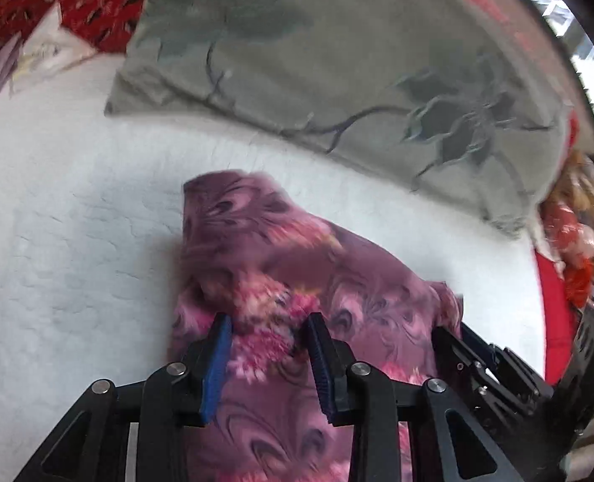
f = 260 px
Along the viewing direction, how far away is the white quilted bed at (50, 252)?
A. 455 mm
B. 122 mm
C. 236 mm
Answer:
B.
Tell me whether the spot at (165, 411) is closer to the camera than the spot at (305, 354).
A. No
B. Yes
Answer:
B.
Find the depth of the spot at (326, 214).
A. 224 mm
B. 102 mm
C. 151 mm
D. 69 mm
Answer:
A.
Which is further into the scene, the spot at (323, 253) or the spot at (264, 411)?
A. the spot at (264, 411)
B. the spot at (323, 253)
Answer:
B.
how far away is the spot at (391, 280) from the camera in this shot
A. 526 mm
B. 150 mm
C. 281 mm
Answer:
B.
the depth at the spot at (233, 210)?
A. 195 mm
B. 129 mm
Answer:
B.
